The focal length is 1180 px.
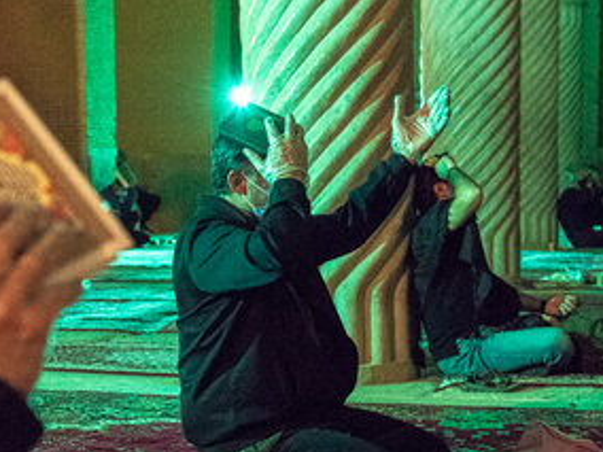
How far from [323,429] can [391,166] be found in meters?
0.92

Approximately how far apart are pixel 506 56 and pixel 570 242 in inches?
223

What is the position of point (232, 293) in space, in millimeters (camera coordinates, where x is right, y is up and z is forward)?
(-187, -184, 3177)

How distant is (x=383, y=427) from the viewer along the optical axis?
3.45 meters

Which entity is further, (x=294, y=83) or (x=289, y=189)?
(x=294, y=83)

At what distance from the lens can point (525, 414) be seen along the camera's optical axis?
15.4 feet

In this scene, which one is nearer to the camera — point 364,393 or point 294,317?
point 294,317

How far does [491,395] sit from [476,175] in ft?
11.7

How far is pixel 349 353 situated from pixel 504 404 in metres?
1.67

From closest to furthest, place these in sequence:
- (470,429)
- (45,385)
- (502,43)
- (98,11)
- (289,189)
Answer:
(289,189)
(470,429)
(45,385)
(502,43)
(98,11)

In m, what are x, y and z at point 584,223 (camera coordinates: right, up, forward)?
(3.01, 0.01, 12.84)

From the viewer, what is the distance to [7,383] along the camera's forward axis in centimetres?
100

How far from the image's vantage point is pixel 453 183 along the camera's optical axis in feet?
17.6

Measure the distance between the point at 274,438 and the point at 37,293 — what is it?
2.28 meters

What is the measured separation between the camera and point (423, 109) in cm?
395

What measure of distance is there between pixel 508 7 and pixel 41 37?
265 inches

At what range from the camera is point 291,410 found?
327 centimetres

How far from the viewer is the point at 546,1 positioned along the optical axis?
39.1ft

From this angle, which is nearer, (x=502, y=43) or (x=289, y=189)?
(x=289, y=189)

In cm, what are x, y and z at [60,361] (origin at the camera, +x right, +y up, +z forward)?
(-125, -70, 599)

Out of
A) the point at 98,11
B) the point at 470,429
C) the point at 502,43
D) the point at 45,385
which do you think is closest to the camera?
the point at 470,429

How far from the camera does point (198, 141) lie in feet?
57.0

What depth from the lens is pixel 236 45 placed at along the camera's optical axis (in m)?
19.0
